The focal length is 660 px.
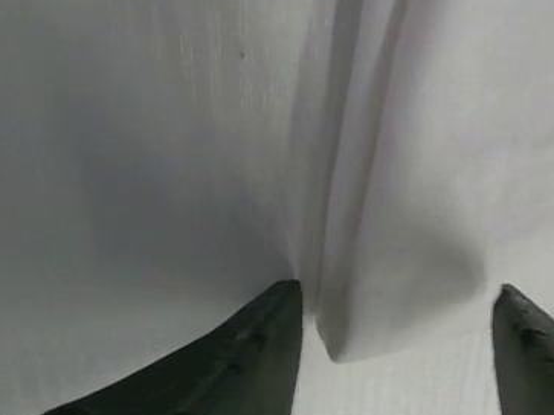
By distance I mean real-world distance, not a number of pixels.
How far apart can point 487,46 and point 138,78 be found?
74mm

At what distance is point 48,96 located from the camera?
11.8cm

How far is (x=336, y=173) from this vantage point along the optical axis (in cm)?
14.3

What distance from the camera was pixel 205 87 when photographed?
126 millimetres

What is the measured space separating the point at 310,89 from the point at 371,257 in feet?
0.137

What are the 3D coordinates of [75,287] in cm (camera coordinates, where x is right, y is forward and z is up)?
(-3.7, 13.3, -1.5)

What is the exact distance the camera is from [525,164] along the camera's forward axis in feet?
0.490

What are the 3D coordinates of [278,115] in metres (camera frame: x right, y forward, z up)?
(0.001, 0.133, 0.018)

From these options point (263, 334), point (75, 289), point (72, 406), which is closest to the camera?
point (72, 406)

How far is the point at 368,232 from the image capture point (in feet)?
0.485

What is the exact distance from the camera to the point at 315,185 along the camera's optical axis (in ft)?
0.468

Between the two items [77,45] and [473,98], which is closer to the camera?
[77,45]

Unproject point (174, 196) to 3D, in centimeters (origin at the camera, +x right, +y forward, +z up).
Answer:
(-1.9, 13.3, 0.2)

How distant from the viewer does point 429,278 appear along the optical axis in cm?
15.3

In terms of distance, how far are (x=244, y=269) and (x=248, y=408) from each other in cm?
4.8

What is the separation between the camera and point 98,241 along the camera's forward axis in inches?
5.17

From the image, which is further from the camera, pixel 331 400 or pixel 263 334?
pixel 331 400

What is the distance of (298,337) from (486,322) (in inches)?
2.22

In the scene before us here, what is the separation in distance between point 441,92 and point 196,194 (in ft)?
0.185

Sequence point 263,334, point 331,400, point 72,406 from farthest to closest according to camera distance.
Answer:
point 331,400
point 263,334
point 72,406

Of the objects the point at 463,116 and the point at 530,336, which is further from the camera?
the point at 463,116

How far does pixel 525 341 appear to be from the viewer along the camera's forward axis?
10.1 centimetres
